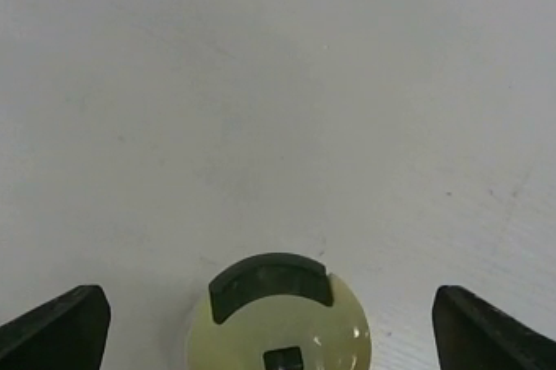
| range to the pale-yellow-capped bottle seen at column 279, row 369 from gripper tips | 0.019 metres |
